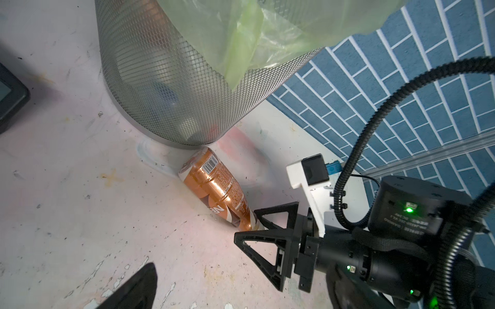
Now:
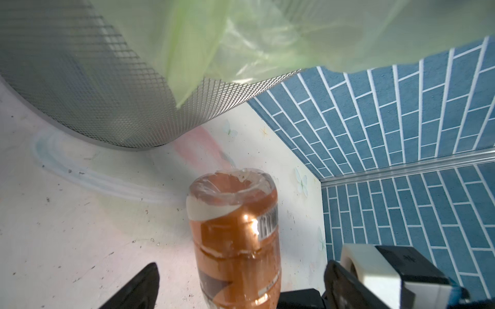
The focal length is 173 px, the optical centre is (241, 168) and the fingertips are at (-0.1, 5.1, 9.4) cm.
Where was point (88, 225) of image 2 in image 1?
[169, 200]
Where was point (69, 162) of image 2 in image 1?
[155, 158]
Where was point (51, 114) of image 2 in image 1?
[146, 125]
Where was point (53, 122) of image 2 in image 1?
[145, 132]
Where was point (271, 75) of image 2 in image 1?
[289, 59]
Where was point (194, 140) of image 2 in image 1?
[233, 140]
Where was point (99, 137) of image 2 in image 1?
[173, 137]
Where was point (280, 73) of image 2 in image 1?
[294, 57]
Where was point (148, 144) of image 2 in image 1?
[203, 141]
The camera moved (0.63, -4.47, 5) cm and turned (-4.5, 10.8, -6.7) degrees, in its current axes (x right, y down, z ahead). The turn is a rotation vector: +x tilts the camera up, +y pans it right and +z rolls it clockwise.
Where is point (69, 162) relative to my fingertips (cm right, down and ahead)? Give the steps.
Match in image 1: (155, 158)
Lens distortion: small
Without the rotation = (155, 158) rotated by (4.5, -10.8, 6.7) degrees = (111, 129)
Parallax in x = 111 − 69 = 42 px
Pixels from centre = 111 − 241 = -130 px
Depth = (focal length × move right − pixels from centre × move ahead) / parallax = (173 × 0.63 − (-130) × 5) / 42 = (108.99 − (-650)) / 42 = 758.99 / 42 = 18.1 cm
Right of the camera = (x − centre x) × depth / focal length = (69 − 241) × 18.1 / 173 = -18.0 cm
Down from the camera = (y − centre y) × depth / focal length = (162 − 168) × 18.1 / 173 = -0.6 cm
From the fingertips = (right, down, depth) − fingertips = (-18.0, -0.6, 18.1) − (-0.1, 5.1, 9.4) = (-17.9, -5.7, 8.7) cm
Would the fingertips close on that exact spot? no
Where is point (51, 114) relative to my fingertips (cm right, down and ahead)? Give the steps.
Match in image 1: (146, 125)
Lens distortion: small
Without the rotation = (146, 125) rotated by (4.5, -10.8, 6.7) degrees = (102, 88)
Parallax in x = 102 − 51 = 51 px
Pixels from centre = 102 − 241 = -139 px
Depth = (focal length × move right − pixels from centre × move ahead) / parallax = (173 × 0.63 − (-139) × 5) / 51 = (108.99 − (-695)) / 51 = 803.99 / 51 = 15.8 cm
Right of the camera ≈ -17.2 cm
Down from the camera ≈ -4.7 cm
From the fingertips = (right, down, depth) − fingertips = (-17.2, -4.7, 15.8) − (-0.1, 5.1, 9.4) = (-17.1, -9.8, 6.4) cm
Would the fingertips close on that exact spot? no
